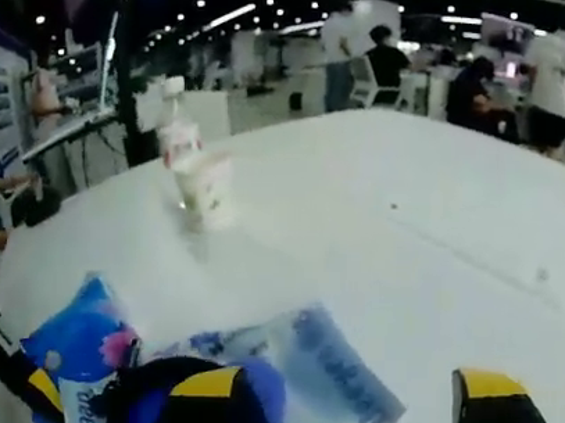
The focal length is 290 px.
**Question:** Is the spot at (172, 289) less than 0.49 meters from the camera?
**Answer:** Yes

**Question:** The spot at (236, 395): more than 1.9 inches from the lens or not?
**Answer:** Yes

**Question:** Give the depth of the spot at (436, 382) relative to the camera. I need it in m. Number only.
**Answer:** 0.146

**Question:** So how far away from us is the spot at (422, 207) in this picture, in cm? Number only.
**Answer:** 34.2

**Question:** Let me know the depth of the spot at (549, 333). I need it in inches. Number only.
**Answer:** 5.8

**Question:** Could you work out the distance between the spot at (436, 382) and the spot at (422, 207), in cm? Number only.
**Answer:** 24.3

